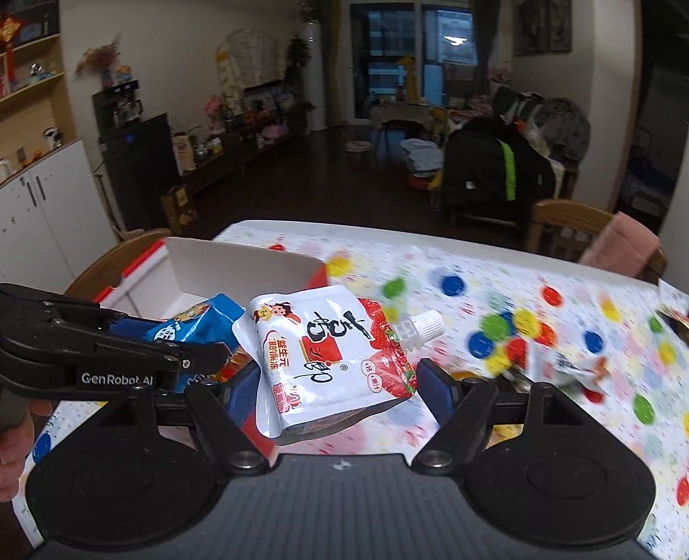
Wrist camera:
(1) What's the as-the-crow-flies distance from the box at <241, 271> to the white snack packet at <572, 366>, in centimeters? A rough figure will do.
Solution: 44 centimeters.
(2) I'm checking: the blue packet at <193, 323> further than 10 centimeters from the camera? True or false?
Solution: True.
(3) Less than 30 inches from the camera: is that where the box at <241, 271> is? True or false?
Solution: True.
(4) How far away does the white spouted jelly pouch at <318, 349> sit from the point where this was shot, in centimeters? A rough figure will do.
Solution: 13 centimeters.
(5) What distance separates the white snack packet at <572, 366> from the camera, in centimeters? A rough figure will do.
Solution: 30 centimeters.
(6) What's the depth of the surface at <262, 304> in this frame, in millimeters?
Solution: 143 millimeters.
